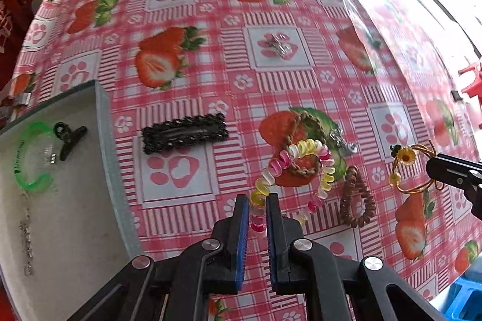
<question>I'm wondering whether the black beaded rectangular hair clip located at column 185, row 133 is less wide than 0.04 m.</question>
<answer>Yes.</answer>
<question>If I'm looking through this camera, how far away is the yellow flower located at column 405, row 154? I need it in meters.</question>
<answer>0.168</answer>
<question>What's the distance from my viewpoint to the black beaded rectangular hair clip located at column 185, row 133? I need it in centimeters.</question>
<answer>19.7</answer>
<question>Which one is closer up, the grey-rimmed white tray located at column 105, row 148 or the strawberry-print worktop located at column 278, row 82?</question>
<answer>grey-rimmed white tray</answer>
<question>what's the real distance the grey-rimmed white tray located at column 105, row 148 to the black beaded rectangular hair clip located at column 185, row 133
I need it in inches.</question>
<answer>2.9</answer>
